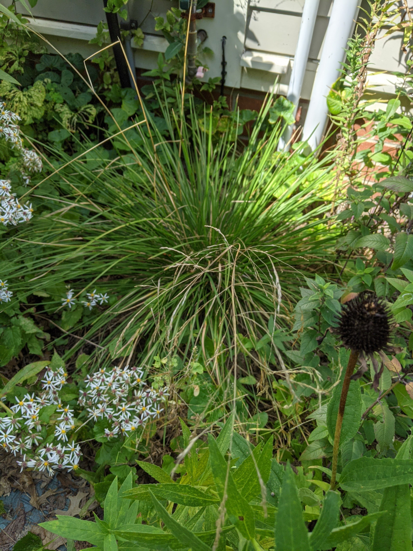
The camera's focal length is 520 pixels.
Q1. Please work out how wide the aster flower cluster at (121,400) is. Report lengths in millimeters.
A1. 90 millimeters.

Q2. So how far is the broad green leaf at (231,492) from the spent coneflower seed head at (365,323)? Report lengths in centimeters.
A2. 13.9 centimeters.

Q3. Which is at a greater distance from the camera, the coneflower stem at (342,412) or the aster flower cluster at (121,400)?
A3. The aster flower cluster.

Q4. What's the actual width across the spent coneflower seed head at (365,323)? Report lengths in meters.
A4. 0.036 meters.

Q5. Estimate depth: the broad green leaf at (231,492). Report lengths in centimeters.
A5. 31.2 centimeters.

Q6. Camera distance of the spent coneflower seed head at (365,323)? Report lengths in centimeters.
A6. 34.5 centimeters.

